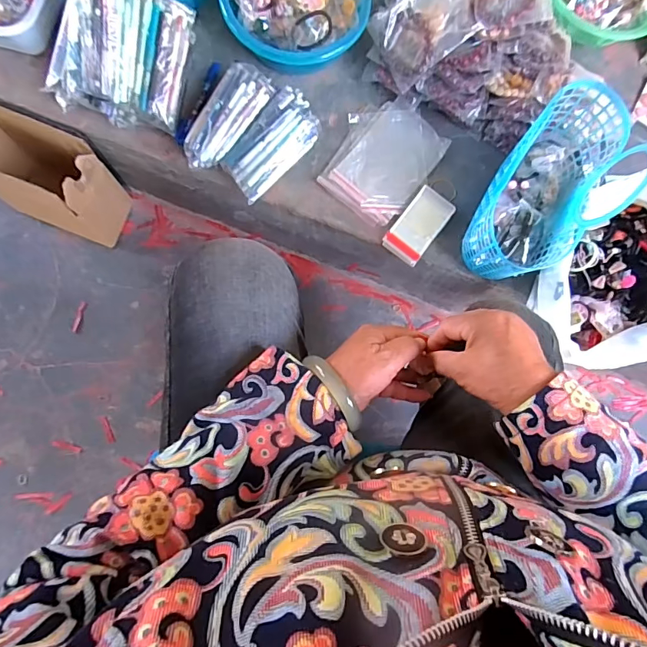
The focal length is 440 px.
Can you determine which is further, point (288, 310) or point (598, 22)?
point (598, 22)

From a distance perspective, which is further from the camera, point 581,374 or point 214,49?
point 581,374

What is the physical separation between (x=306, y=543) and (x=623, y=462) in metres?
0.226

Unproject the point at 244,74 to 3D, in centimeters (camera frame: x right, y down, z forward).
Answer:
(-11.4, -37.0, 69.5)

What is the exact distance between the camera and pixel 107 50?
2.089ft

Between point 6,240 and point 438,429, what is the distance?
2.856ft

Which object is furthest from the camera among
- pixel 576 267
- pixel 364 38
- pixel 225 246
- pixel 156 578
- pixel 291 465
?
pixel 364 38

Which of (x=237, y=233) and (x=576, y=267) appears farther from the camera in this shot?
(x=237, y=233)

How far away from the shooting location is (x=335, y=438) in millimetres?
337

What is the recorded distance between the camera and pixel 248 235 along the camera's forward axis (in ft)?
2.903

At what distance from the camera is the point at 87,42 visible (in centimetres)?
63.5

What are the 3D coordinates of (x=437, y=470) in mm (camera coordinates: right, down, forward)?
(92, 118, 332)

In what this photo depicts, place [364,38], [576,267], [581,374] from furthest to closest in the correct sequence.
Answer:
[581,374], [364,38], [576,267]

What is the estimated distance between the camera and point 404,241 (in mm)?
707

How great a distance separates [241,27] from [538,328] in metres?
0.618

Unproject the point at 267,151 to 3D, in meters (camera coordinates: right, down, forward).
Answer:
(-0.081, -0.256, 0.687)

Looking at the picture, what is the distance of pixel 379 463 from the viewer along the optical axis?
344 mm

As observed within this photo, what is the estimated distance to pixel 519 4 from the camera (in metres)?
0.645

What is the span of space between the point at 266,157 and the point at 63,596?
607mm

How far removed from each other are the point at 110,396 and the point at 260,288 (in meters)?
0.595

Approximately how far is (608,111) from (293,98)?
45.8 cm

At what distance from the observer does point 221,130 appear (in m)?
0.679

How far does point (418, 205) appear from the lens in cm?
71.6
